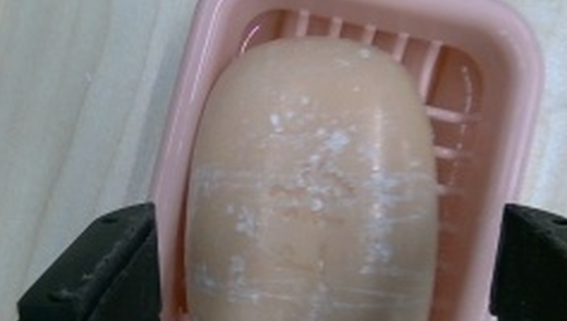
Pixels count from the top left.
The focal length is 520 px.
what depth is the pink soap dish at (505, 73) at 12.5 centimeters
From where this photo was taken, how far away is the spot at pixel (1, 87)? 16.1 centimeters
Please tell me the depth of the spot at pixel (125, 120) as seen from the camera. 15.8 centimeters
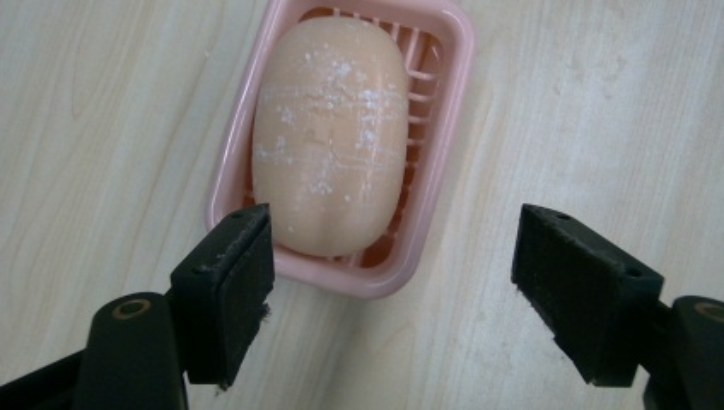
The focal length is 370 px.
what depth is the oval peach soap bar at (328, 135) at 13.0 centimeters
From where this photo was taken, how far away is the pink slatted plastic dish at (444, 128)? 14.2 centimeters
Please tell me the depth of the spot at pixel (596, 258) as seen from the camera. 7.0 centimeters
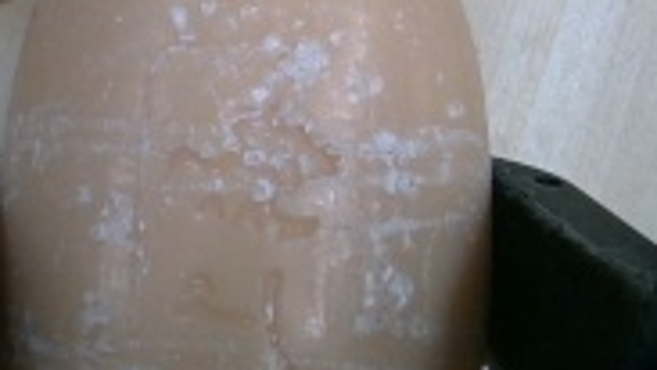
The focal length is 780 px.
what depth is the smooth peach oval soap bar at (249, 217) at 7.5 centimeters
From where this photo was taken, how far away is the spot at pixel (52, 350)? 7.5 centimeters
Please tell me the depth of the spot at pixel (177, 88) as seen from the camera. 7.5 centimeters
